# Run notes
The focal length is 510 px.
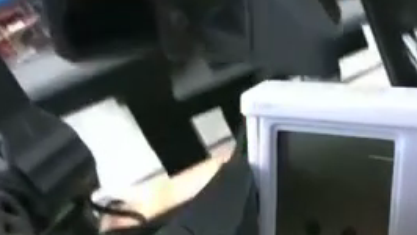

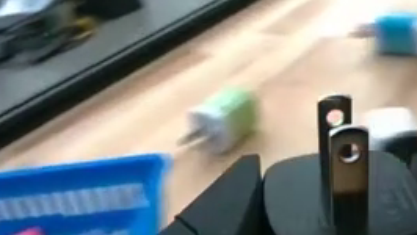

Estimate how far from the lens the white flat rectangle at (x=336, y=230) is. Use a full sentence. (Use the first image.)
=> Measured from the camera, the white flat rectangle at (x=336, y=230) is 9.5 cm away.
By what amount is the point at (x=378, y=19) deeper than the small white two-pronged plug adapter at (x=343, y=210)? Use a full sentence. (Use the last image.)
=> The point at (x=378, y=19) is farther from the camera than the small white two-pronged plug adapter at (x=343, y=210) by 29.5 cm.
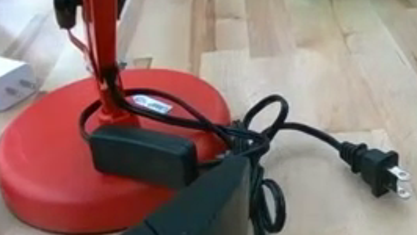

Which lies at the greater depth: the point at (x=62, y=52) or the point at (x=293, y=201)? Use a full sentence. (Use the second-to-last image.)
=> Looking at the point at (x=62, y=52) and the point at (x=293, y=201), the one further back is the point at (x=62, y=52).
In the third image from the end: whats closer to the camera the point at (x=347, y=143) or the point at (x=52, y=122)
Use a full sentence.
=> Out of the point at (x=347, y=143) and the point at (x=52, y=122), closest to the camera is the point at (x=347, y=143).
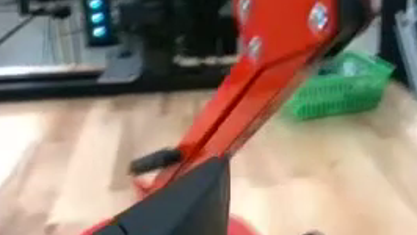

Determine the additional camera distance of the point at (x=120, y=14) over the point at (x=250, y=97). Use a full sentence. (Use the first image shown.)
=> From the camera, the point at (x=120, y=14) is more distant than the point at (x=250, y=97) by 8.7 cm.
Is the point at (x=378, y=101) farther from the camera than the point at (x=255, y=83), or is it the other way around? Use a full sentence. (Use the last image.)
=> From the camera's viewpoint, the farther of the point at (x=378, y=101) and the point at (x=255, y=83) is the point at (x=378, y=101).
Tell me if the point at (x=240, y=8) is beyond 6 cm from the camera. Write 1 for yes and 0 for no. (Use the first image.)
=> 1
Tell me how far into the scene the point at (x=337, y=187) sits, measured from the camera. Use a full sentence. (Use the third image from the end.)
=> By my estimate, the point at (x=337, y=187) is 8.3 cm from the camera.
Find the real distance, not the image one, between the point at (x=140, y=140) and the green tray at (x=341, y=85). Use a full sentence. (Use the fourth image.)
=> The 3D distance between the point at (x=140, y=140) and the green tray at (x=341, y=85) comes to 24.7 cm.
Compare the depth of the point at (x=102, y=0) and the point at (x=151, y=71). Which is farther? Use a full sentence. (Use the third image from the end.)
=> Between the point at (x=102, y=0) and the point at (x=151, y=71), the greater distance from the camera belongs to the point at (x=102, y=0).
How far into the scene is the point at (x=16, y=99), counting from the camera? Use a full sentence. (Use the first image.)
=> The camera is separated from the point at (x=16, y=99) by 46.6 cm.
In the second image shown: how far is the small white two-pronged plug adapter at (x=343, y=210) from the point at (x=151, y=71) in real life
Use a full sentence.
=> The estimated distance from the small white two-pronged plug adapter at (x=343, y=210) to the point at (x=151, y=71) is 39.2 cm.
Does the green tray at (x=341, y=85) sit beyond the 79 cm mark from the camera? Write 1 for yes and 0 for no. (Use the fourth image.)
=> 0
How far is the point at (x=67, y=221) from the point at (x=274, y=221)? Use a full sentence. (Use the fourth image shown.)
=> The 3D distance between the point at (x=67, y=221) and the point at (x=274, y=221) comes to 17.2 cm.
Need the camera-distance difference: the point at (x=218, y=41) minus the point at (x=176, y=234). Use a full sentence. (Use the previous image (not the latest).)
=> Along the optical axis, the point at (x=218, y=41) is offset behind the point at (x=176, y=234) by 40.8 cm.
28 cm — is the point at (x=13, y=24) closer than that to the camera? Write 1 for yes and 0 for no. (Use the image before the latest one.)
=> 0
